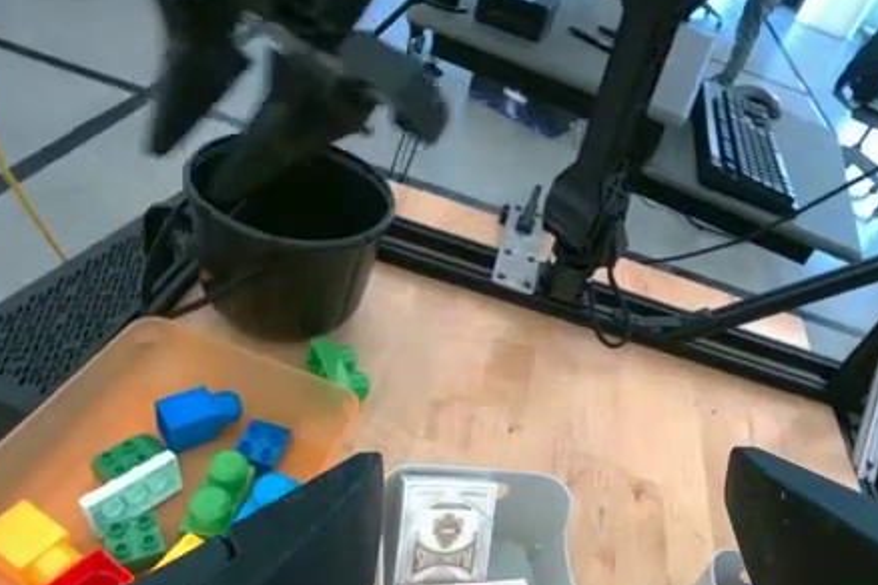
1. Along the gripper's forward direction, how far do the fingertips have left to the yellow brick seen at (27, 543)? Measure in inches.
Roughly 9.0 inches.
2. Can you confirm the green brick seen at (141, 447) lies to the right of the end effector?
Nope
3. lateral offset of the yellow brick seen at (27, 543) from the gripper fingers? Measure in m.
Probably 0.292 meters left.
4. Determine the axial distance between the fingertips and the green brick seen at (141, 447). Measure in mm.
320 millimeters along the approach axis.
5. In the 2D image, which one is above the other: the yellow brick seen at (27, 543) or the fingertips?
In the 2D image, the fingertips are above the yellow brick seen at (27, 543).
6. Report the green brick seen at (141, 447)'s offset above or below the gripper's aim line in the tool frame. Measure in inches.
It's 6.5 inches down.
